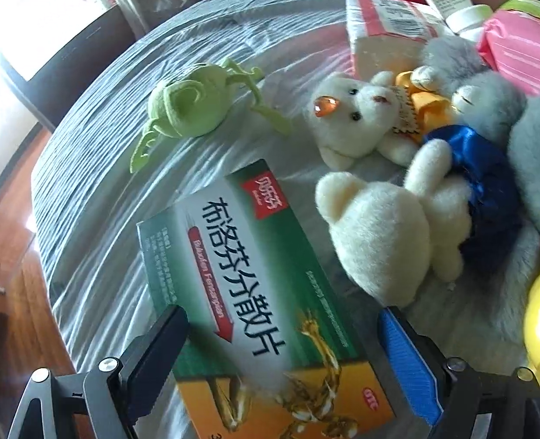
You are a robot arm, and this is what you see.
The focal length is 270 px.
the spot at pixel (136, 118) depth value ... 24.3 centimeters
the spot at pixel (161, 182) depth value ... 18.6 centimeters
the spot at pixel (176, 417) depth value ... 11.1 centimeters
the spot at pixel (429, 317) depth value ... 10.6 centimeters
the spot at pixel (215, 403) depth value ... 9.6 centimeters
the spot at pixel (291, 291) depth value ... 11.2 centimeters
range to the spot at pixel (493, 334) ... 9.1 centimeters
